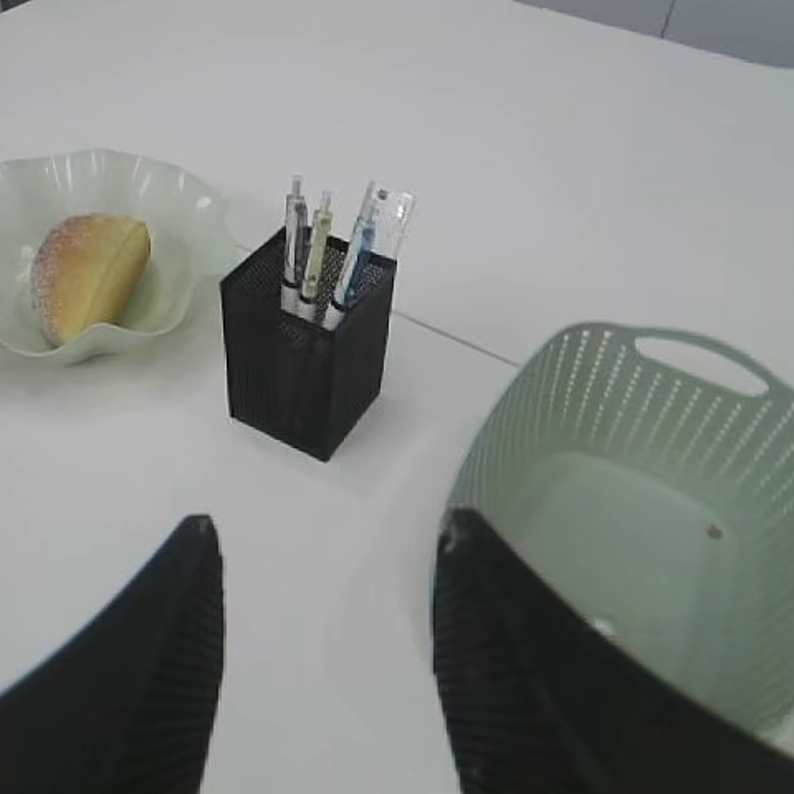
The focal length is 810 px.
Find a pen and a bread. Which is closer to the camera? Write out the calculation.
Pen: at (321, 219), depth ≈ 45.5 cm
Bread: at (90, 263), depth ≈ 52.1 cm
Comparison: 45.5 < 52.1
Answer: pen
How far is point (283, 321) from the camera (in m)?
0.424
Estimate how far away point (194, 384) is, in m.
0.528
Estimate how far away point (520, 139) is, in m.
0.762
